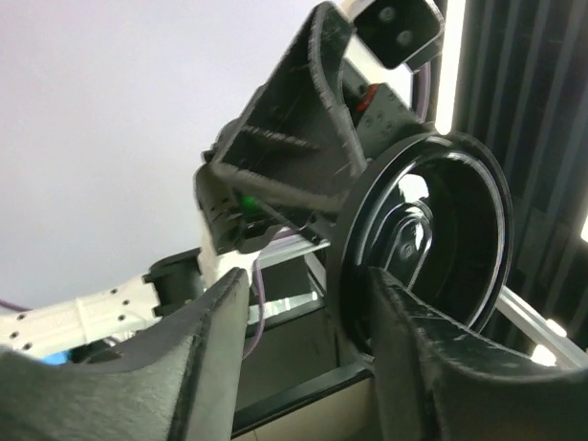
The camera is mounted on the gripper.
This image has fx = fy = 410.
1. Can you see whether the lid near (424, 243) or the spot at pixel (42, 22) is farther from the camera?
spot at pixel (42, 22)
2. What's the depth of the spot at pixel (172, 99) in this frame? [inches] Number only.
28.4
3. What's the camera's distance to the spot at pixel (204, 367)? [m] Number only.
0.084
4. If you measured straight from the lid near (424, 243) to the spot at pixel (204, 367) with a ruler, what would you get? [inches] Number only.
4.3
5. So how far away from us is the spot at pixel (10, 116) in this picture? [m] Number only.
0.646
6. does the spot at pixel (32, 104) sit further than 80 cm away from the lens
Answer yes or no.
No.
